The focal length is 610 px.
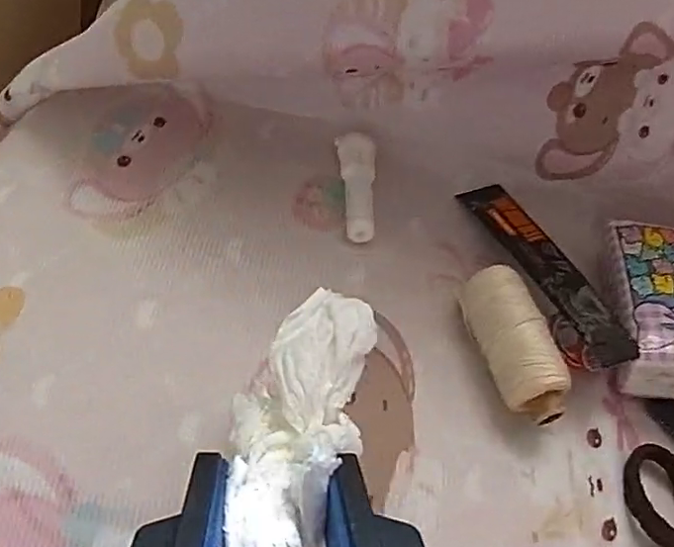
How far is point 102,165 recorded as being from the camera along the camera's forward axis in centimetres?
21.0

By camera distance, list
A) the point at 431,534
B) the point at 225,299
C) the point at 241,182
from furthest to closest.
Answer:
the point at 241,182 → the point at 225,299 → the point at 431,534

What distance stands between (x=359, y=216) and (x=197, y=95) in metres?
0.090

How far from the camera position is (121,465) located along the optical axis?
0.146 metres

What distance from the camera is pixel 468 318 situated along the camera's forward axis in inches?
7.94

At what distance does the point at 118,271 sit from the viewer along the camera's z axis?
7.24 inches

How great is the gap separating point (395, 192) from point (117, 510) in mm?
160

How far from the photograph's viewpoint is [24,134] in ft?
0.686

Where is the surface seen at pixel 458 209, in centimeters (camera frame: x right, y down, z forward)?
(5.0, -2.7, 24.7)

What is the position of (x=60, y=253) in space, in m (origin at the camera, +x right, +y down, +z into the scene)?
(-0.088, -0.007, 0.181)

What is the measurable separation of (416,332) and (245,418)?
0.281 feet

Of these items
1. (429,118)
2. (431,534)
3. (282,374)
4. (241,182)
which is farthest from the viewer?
(429,118)

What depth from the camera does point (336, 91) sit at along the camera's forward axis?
0.241 m

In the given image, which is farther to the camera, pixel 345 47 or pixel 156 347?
pixel 345 47

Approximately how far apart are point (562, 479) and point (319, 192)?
0.444 ft

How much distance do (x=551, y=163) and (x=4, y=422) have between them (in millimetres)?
227

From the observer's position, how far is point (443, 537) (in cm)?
15.9

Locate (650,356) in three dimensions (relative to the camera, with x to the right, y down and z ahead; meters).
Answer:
(0.112, 0.027, 0.194)

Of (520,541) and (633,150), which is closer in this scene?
(520,541)

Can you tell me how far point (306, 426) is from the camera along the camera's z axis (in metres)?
0.126

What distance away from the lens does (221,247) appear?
0.201 m

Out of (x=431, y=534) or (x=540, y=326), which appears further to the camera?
(x=540, y=326)

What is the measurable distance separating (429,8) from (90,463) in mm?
170
